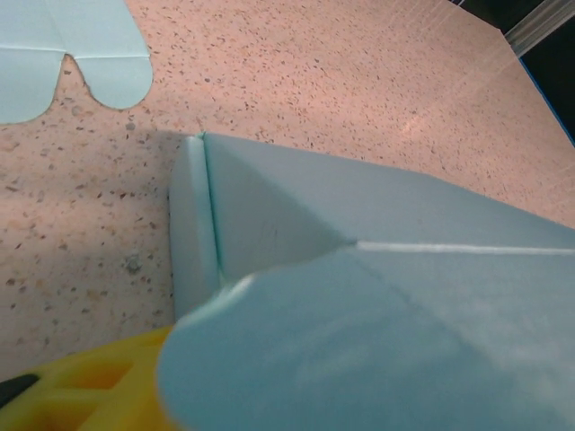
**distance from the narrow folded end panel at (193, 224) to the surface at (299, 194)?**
About 51 mm.

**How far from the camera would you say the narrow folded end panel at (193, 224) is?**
About 122 mm.

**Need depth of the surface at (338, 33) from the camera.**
About 324 mm.

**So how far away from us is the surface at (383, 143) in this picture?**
About 278 mm.

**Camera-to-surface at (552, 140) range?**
About 502 mm.

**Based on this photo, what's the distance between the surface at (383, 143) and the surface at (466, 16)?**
About 453 mm.

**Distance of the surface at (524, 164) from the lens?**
About 406 mm.

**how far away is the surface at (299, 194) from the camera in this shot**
About 86 mm.

